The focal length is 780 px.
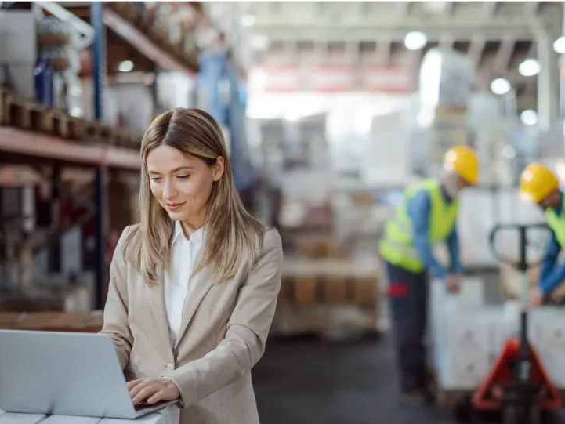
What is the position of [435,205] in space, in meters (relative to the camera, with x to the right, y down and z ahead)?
(1.15, -0.05, 5.85)

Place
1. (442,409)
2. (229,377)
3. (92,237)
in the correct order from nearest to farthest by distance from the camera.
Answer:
(229,377) → (442,409) → (92,237)

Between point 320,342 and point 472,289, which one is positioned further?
point 320,342

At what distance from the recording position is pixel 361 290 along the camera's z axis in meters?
8.19

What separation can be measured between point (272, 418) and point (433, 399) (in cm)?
126

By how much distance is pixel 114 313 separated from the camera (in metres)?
2.21

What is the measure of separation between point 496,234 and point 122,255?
633 centimetres

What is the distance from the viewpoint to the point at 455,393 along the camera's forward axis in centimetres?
540

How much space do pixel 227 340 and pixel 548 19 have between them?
55.6ft

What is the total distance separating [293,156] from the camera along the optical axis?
10.3m

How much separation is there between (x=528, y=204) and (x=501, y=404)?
12.9 feet

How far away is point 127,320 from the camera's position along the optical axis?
222 centimetres

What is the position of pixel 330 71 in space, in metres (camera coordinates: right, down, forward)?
(1.23, -3.61, 20.07)

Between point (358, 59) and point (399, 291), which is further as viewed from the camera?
point (358, 59)

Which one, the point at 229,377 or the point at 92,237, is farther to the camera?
the point at 92,237

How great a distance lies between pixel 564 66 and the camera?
11458mm

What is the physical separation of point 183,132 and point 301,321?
248 inches

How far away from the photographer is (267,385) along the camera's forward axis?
243 inches

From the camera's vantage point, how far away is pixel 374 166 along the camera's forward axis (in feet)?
33.2

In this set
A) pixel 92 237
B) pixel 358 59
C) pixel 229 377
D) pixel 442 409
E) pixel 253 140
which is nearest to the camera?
pixel 229 377

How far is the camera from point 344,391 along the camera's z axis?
6.01 meters

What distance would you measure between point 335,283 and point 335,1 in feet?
37.3

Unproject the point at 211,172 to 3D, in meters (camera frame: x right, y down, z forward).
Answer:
(-0.19, -0.11, 2.14)
